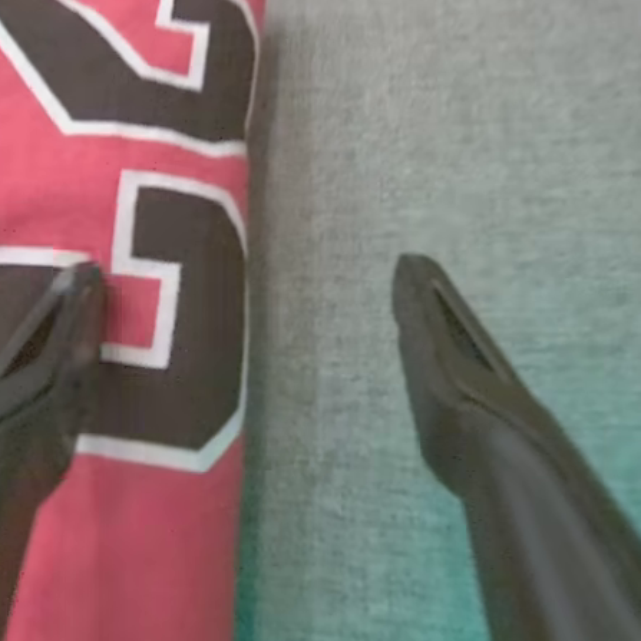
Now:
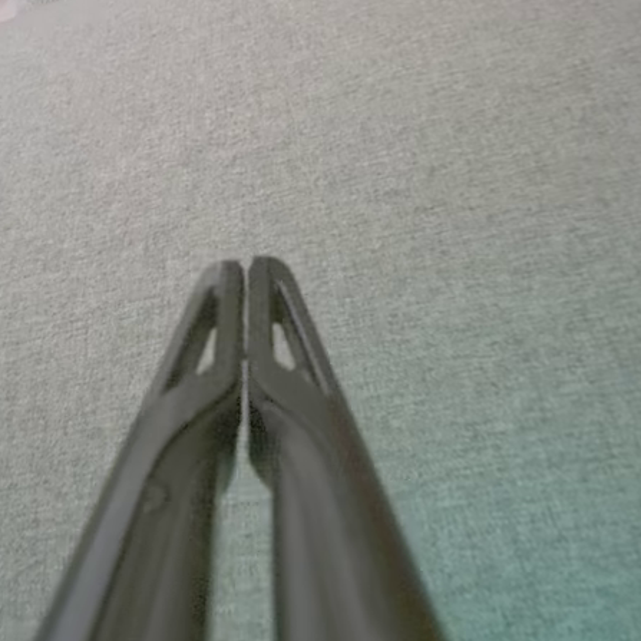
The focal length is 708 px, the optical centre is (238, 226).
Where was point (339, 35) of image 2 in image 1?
[577, 132]
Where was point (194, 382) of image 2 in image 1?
on the gripper
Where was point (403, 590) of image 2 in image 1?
on the gripper
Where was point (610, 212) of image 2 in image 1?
out of view
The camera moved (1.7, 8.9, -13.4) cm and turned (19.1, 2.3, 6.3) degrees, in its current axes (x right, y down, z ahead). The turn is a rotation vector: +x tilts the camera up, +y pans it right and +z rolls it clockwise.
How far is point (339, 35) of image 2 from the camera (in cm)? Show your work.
Match in image 1: (577, 132)
Lens distortion: small
Without the rotation = (577, 132) rotated by (-19.1, -2.3, -6.3) degrees = (544, 335)
Shift in y = 335 - 35 = 300 px
Pixels from centre = 335 - 226 = 109 px
Depth = (focal length * move down - pixels from centre * move ahead) / shift = (708 * 8.9 - 109 * (-13.4)) / 300 = (6301.2 - (-1460.6)) / 300 = 7761.8 / 300 = 25.9 cm
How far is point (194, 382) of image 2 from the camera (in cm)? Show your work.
Match in image 1: it moves with the camera, so can't triangulate
Depth by eye: about 8.0 cm
